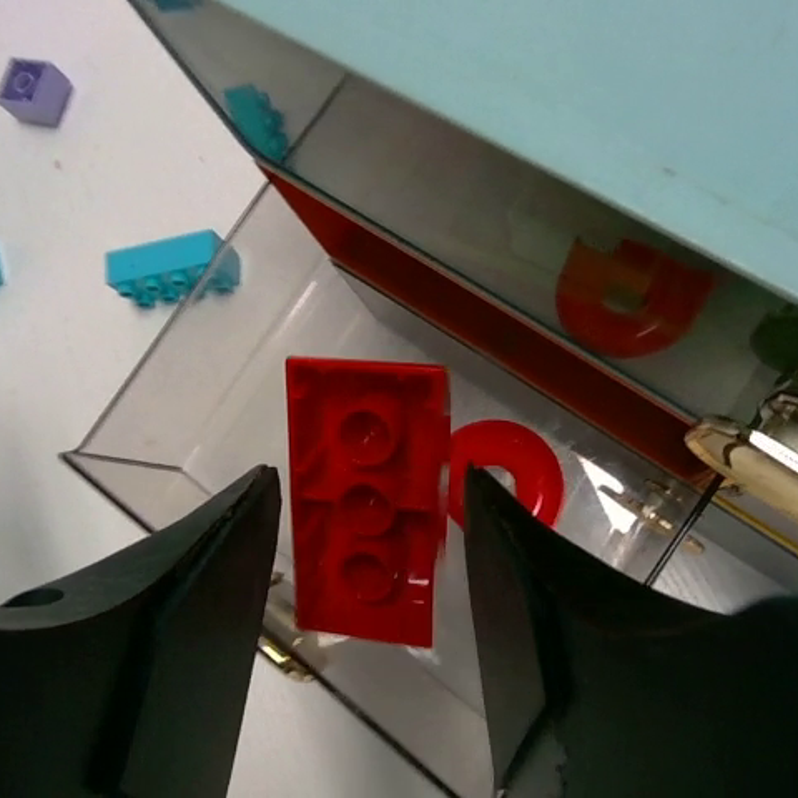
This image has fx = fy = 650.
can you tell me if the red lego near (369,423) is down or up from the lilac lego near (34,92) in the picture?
Down.
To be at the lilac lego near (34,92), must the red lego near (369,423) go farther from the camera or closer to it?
Farther.
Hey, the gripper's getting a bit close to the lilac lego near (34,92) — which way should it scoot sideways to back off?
Right.
